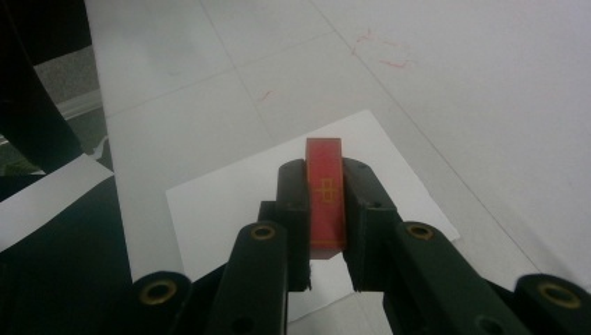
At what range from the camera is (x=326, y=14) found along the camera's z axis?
0.883 ft

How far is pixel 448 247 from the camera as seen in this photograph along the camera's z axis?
65 mm

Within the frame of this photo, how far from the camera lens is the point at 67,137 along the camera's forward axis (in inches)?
14.71

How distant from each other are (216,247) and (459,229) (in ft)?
0.450

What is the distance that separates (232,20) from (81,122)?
1.010 meters

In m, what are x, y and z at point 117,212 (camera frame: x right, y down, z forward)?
(-0.122, 0.032, 0.208)

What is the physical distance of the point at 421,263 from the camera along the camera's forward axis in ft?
0.198

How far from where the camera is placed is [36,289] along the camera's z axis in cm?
17.9

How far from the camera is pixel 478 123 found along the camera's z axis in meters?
0.202

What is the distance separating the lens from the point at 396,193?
7.11 inches

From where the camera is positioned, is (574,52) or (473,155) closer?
(473,155)

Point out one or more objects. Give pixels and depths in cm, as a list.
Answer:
- red block (324, 200): 9.0 cm

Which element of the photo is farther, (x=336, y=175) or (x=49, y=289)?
(x=49, y=289)

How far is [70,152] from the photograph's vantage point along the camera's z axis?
385 mm

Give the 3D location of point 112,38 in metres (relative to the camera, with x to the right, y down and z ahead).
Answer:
(-0.165, -0.116, 0.272)

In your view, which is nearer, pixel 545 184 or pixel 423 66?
pixel 545 184

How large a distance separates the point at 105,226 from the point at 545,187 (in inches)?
10.94

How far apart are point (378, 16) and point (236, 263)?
0.872 feet
